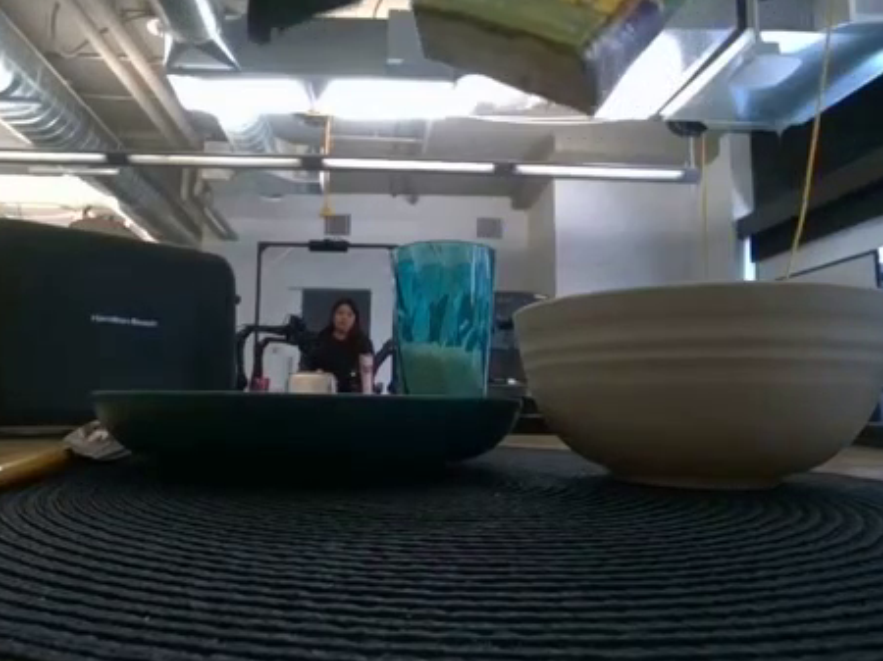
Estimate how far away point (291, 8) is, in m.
0.55
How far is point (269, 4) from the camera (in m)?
0.55
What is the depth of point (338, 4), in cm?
55.4
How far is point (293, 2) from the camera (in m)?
0.55
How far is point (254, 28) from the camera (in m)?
0.57
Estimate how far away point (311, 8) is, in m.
0.55
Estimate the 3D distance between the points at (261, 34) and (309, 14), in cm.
4.8
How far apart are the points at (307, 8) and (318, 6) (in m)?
0.01
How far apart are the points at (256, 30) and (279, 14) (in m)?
0.03
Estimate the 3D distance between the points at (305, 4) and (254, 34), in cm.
5.8
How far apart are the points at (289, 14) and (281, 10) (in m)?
0.01
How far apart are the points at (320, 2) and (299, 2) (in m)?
0.02
